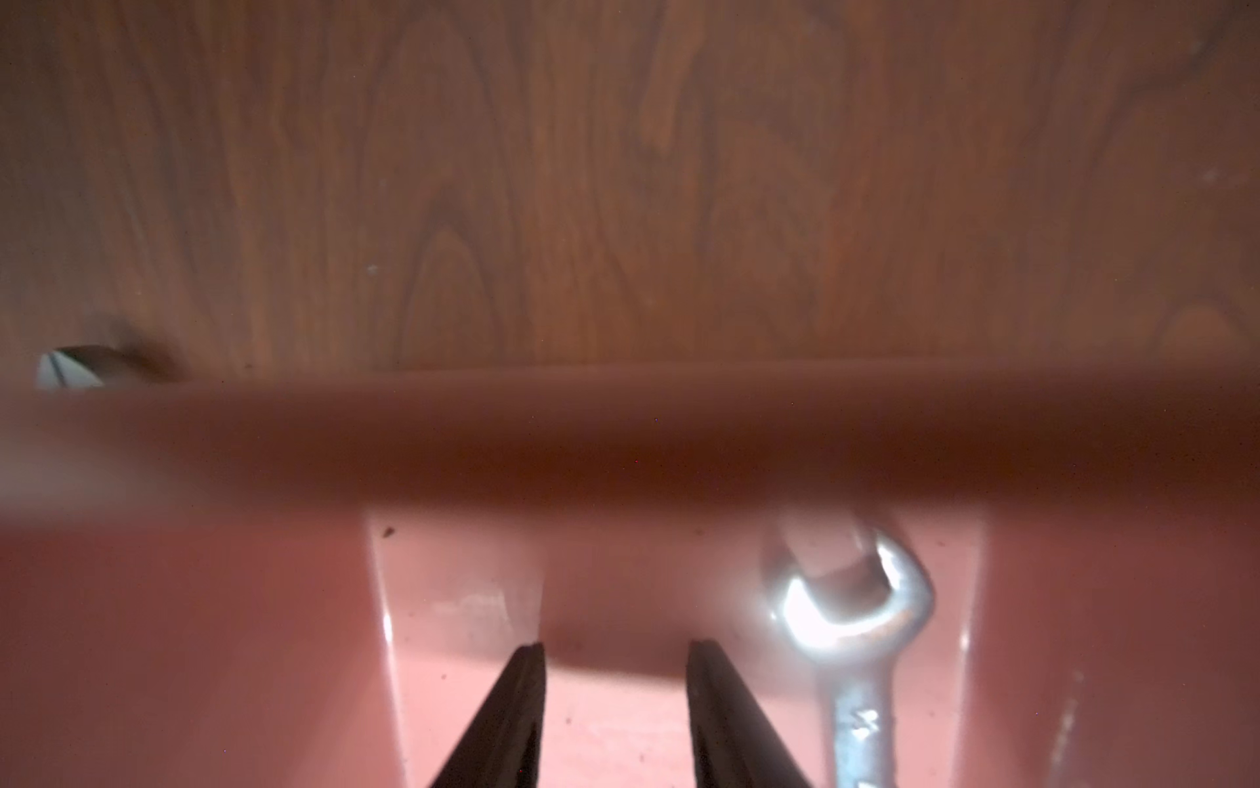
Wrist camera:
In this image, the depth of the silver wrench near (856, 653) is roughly 9.0 centimetres.
